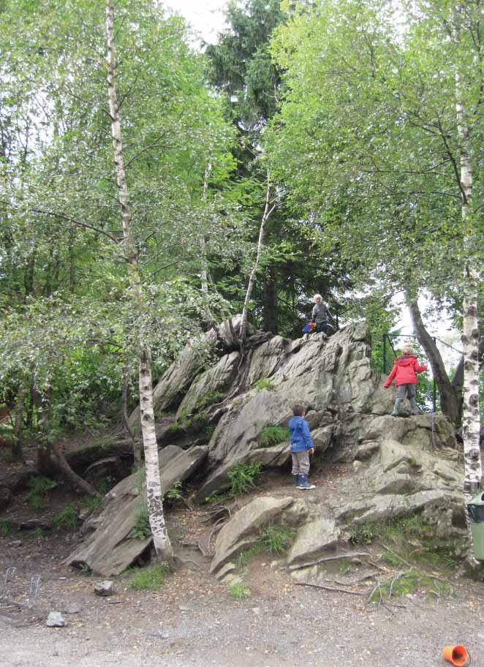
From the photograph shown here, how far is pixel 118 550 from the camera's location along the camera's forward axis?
9188 millimetres

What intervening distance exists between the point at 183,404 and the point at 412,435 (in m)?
6.32

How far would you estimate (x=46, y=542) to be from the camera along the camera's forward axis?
11.4 m

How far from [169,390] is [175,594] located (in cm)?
797

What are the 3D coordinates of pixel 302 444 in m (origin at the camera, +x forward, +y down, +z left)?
(9.51, 2.11, -1.15)

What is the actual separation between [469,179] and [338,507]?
6.07 m

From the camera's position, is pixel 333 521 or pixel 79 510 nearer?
pixel 333 521

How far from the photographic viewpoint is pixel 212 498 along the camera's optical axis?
34.3 feet

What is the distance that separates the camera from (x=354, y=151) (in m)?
10.3

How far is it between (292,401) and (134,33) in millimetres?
8747

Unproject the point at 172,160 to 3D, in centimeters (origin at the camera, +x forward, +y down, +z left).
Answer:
(1360, -471, 188)

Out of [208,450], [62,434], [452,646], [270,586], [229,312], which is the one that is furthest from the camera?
[62,434]

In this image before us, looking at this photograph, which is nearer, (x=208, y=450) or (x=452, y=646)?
(x=452, y=646)

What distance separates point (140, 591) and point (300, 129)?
43.1 feet

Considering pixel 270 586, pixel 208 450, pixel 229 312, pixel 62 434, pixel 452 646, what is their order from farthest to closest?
pixel 62 434, pixel 208 450, pixel 229 312, pixel 270 586, pixel 452 646

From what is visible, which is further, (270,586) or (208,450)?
(208,450)

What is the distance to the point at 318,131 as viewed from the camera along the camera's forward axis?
14422 mm

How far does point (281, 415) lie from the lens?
37.1 feet

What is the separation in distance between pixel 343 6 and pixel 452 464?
1082 centimetres

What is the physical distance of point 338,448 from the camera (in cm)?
1104

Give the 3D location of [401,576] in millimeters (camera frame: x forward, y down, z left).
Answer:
(7414, 3608, -2360)

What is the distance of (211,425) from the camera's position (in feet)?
42.1

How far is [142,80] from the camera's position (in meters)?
10.6
